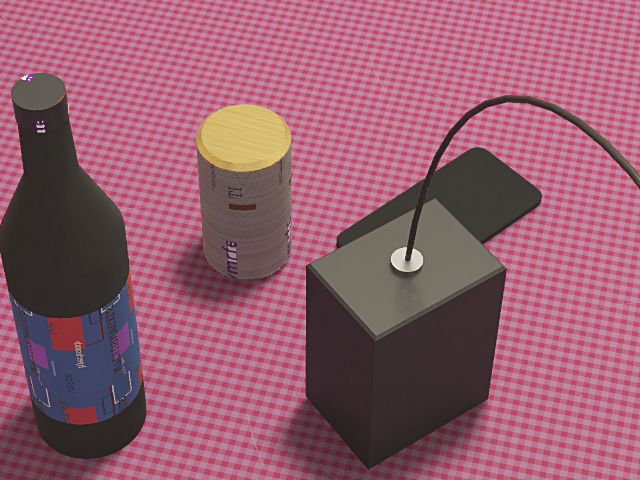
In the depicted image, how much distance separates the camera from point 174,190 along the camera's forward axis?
1258 mm

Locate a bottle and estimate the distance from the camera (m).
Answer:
(70,286), 0.960 m

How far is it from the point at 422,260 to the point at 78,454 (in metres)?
0.27

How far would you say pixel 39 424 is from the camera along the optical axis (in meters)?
1.09

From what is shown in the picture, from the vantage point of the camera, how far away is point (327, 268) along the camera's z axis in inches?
40.09

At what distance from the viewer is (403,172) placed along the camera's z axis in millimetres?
1273

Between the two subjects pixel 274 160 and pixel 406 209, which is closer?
pixel 274 160

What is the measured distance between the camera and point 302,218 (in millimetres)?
1240

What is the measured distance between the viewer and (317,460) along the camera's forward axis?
1.09 meters

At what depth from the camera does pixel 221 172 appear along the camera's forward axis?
1113 mm

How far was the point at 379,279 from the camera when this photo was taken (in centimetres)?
101.3

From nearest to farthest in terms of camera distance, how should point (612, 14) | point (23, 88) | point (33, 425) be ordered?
point (23, 88) < point (33, 425) < point (612, 14)

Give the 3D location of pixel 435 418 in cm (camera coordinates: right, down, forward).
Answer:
(7.8, 12.0, 109.7)

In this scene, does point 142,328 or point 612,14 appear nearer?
point 142,328

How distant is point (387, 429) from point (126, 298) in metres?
0.20

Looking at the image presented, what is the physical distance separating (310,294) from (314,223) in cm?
20.4

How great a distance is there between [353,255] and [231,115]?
170 mm

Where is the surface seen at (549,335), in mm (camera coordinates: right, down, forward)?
(164, 68, 1166)
